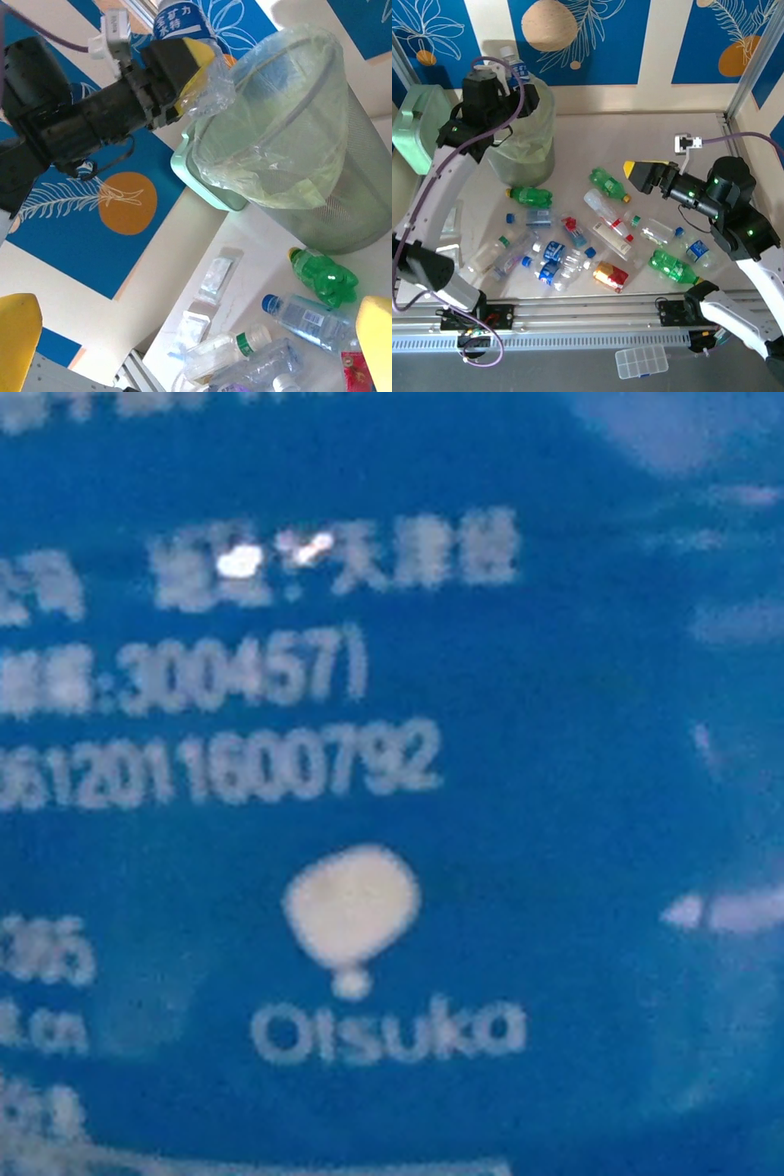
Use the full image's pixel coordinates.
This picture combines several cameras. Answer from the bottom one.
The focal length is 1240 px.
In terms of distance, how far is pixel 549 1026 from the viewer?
51 millimetres

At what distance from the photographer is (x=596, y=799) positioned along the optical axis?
50 millimetres

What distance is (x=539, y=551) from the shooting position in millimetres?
48

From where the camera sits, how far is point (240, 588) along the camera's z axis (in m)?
0.049

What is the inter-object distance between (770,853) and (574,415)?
0.065 feet

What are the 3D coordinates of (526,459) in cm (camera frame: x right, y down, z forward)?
(0.5, -1.2, 4.7)

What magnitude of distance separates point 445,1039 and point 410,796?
0.010 metres

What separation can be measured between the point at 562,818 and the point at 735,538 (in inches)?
0.52

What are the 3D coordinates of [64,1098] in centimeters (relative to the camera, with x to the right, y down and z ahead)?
(-1.4, 1.4, 5.5)

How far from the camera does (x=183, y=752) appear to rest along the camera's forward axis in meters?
0.050

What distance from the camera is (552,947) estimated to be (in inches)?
1.99

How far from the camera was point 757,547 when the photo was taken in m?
0.049

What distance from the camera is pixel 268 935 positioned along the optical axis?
0.051 metres

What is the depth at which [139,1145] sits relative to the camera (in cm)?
5.4

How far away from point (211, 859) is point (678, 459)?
2.4 cm

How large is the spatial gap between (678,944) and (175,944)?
0.021 metres

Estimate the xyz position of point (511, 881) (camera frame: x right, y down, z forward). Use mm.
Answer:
(5, 4, 50)
